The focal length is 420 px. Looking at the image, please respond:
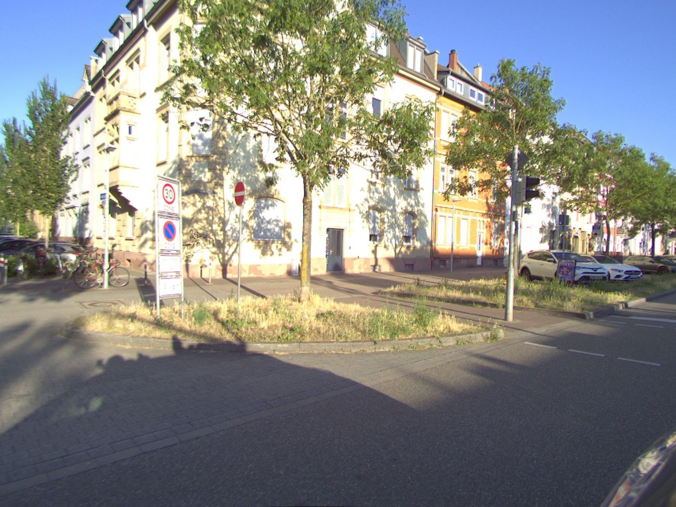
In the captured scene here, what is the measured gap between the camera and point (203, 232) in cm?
1764

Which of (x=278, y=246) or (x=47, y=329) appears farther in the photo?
(x=278, y=246)

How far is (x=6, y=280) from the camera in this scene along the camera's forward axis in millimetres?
13945

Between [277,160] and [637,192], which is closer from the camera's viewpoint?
[277,160]

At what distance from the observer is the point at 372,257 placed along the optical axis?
81.1 feet

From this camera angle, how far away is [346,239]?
22979 millimetres

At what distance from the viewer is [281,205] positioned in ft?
66.9

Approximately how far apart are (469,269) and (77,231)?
1193 inches

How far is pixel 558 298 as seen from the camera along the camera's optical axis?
39.5ft

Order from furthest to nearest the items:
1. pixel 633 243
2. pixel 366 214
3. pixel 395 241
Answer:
pixel 633 243 > pixel 395 241 > pixel 366 214

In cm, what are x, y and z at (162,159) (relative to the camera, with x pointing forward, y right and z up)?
(1925, -829, 428)

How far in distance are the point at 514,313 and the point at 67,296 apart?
11.8m

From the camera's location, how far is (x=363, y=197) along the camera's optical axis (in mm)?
24133

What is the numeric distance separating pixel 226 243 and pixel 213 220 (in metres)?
1.12

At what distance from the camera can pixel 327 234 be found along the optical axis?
2209 cm

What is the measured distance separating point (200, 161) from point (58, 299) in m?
8.76

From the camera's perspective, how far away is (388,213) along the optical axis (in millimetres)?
25657

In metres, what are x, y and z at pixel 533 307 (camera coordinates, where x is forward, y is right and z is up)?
(11.41, 5.15, -1.37)

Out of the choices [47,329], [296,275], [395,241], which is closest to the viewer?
[47,329]

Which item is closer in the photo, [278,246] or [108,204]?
[108,204]

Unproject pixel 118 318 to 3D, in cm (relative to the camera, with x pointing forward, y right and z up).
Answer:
(740, -397, -113)

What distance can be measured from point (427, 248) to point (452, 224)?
3.43 m

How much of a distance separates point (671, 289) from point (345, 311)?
15.3 meters
